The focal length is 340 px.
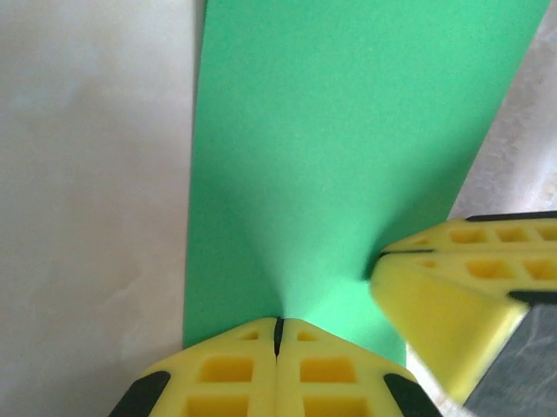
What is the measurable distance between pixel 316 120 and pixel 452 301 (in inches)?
2.24

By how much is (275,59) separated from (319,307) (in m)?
0.067

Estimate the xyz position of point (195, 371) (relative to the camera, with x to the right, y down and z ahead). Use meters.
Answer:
(-0.015, 0.031, 0.066)

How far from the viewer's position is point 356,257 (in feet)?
0.322

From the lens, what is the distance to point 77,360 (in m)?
0.062

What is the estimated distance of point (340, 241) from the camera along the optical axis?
0.300 feet

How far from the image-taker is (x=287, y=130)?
6.9cm

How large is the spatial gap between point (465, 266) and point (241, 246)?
59 mm

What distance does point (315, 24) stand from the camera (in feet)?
0.207

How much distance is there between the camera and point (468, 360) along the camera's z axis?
0.267 feet

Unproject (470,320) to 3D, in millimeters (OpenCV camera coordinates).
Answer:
(48, 26, 82)

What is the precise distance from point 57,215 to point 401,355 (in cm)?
13.7

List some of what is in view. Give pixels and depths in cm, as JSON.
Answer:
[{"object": "green sheet", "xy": [348, 130], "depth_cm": 7.8}]

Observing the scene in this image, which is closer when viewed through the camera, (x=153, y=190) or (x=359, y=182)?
(x=153, y=190)

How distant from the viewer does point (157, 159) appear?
0.056m

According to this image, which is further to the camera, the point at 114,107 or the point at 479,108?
the point at 479,108

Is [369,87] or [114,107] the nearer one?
[114,107]

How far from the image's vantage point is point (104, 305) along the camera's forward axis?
0.061 meters
